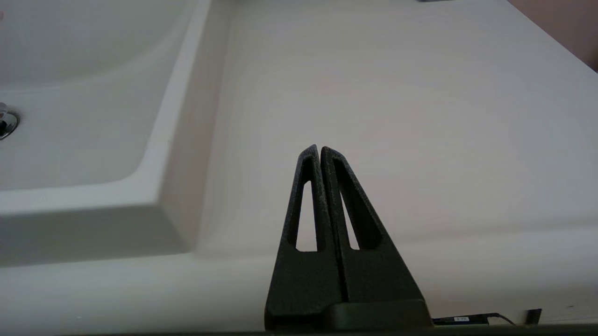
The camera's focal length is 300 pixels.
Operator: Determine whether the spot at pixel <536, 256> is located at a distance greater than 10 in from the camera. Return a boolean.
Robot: False
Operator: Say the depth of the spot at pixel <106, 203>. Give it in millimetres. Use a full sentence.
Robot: The z-distance from the camera to the spot at pixel <106, 203> is 150 mm.
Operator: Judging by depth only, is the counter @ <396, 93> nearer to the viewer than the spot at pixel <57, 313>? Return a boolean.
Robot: False
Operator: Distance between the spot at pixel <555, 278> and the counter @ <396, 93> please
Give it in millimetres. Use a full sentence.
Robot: The segment joining the spot at pixel <555, 278> and the counter @ <396, 93> has a length of 185 mm.
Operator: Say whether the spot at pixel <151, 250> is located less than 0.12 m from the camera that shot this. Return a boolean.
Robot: False
